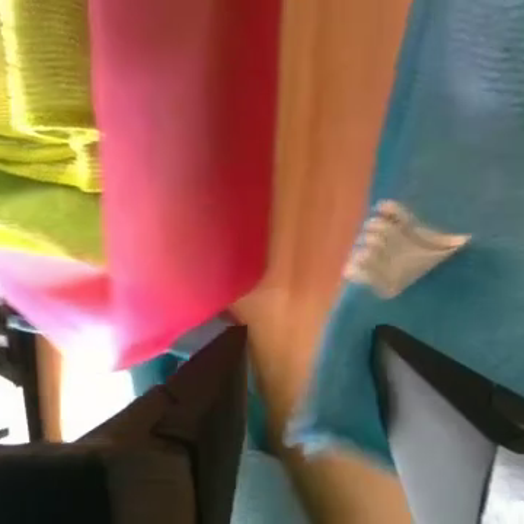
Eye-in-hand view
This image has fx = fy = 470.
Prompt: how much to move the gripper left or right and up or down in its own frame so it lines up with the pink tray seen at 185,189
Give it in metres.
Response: 0.036m to the left, 0.030m up.

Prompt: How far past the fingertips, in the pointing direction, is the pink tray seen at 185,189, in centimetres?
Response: Around 3.8cm.

